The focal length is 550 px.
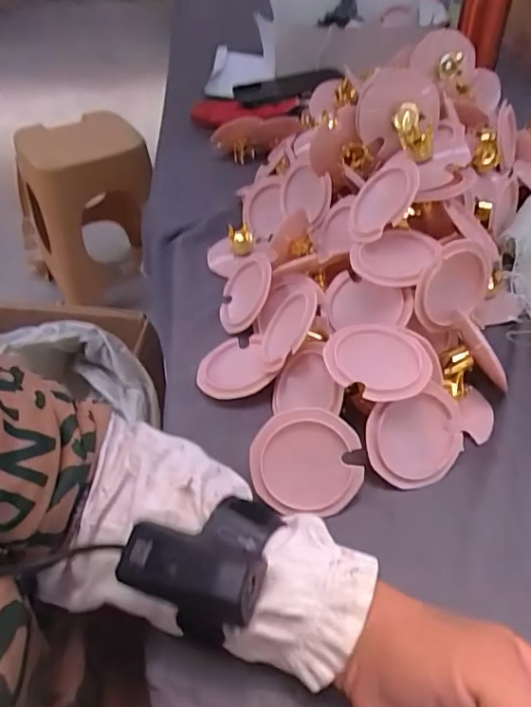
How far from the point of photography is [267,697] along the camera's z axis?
29.9 centimetres

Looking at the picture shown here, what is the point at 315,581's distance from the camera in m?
0.27

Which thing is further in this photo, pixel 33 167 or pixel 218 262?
pixel 33 167

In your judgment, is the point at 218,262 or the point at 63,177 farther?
the point at 63,177

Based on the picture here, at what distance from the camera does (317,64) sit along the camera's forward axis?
0.97 meters

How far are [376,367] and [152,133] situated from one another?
229.0cm

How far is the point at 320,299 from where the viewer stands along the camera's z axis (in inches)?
18.18

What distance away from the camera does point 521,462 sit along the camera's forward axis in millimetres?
405

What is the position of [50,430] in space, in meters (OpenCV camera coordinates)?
(-0.113, 0.041, 0.287)

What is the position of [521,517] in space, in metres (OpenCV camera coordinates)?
(0.177, 0.114, 0.377)

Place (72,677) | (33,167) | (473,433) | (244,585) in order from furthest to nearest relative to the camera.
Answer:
(33,167)
(473,433)
(72,677)
(244,585)

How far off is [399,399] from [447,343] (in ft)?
0.39

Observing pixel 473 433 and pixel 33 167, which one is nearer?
pixel 473 433

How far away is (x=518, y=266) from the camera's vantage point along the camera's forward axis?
0.52m

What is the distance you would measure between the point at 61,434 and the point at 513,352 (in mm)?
374

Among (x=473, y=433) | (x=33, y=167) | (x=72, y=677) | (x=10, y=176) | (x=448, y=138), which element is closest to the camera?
(x=72, y=677)

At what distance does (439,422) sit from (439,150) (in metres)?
0.28

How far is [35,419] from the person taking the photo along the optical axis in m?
0.28

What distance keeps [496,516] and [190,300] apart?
37.1 cm

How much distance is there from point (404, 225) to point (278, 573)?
320 millimetres

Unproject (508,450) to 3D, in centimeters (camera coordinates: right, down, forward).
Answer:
(18.3, 7.3, 41.0)

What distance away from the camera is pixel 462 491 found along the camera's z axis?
388 mm

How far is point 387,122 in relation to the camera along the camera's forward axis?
0.52m
